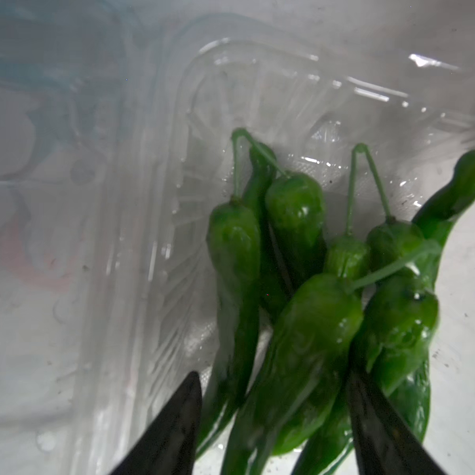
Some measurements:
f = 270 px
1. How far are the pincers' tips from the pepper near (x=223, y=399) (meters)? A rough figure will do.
0.02 m
